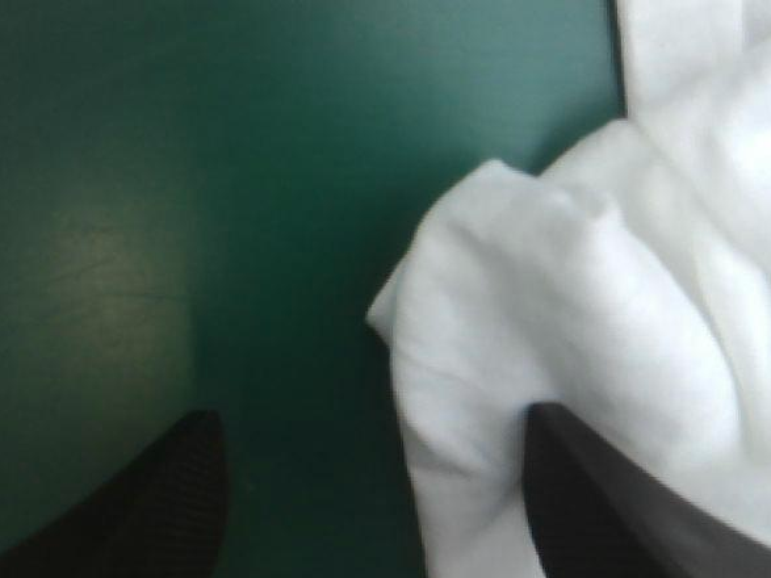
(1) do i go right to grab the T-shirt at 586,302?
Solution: Yes.
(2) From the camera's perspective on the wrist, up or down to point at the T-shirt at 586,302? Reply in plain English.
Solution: Up.
